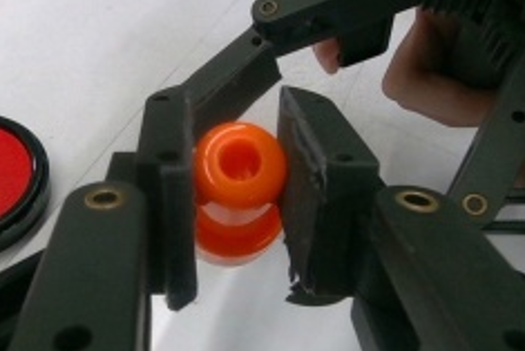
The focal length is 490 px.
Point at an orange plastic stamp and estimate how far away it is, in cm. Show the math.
Pixel: (237, 153)
Edge pixels: (240, 124), (240, 262)
Size in pixels = 262 - 124 = 138 px
Real size: about 3.2 cm
Distance = focal length * real size / size in pixels = 490 * 3.2 / 138 = 11.4 cm
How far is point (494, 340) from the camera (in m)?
0.053
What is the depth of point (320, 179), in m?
0.087
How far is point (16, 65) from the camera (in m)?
0.253
